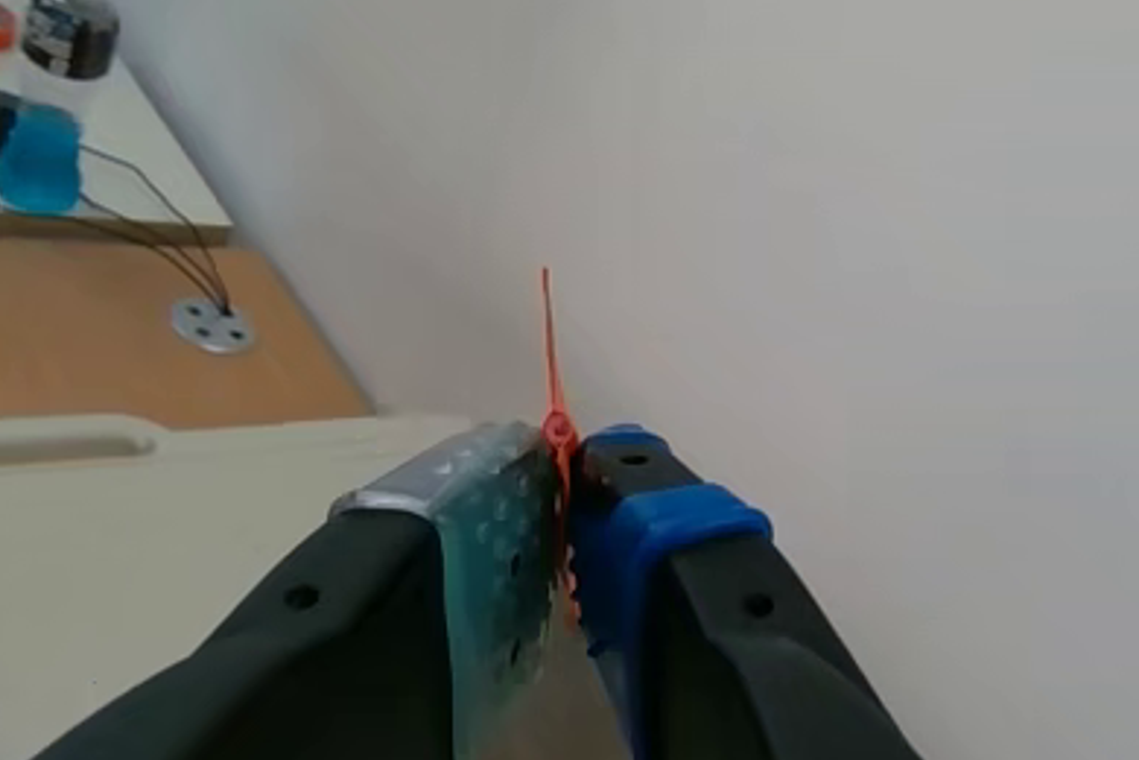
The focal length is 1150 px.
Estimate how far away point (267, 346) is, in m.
1.03
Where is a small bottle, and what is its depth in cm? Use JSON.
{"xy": [68, 33], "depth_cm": 90.1}
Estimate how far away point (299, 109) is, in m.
1.05
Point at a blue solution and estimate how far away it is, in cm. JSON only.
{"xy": [36, 165], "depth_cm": 97.6}
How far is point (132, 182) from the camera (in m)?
1.08
